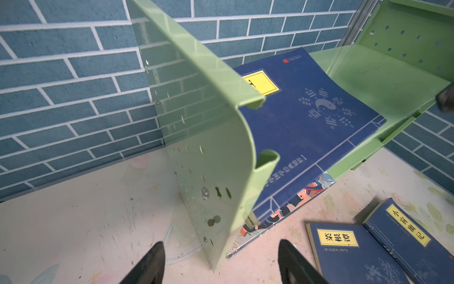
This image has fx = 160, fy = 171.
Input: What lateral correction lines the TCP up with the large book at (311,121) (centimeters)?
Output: right: 8.4
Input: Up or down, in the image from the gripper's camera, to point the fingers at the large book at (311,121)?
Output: up
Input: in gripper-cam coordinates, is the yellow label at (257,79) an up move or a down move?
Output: up
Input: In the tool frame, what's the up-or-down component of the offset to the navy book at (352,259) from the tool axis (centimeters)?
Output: down: 26.2
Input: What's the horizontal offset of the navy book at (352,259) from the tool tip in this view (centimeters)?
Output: right: 29.5
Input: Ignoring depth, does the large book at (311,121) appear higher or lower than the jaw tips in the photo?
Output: higher
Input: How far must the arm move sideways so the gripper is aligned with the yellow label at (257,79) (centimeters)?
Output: right: 4.1
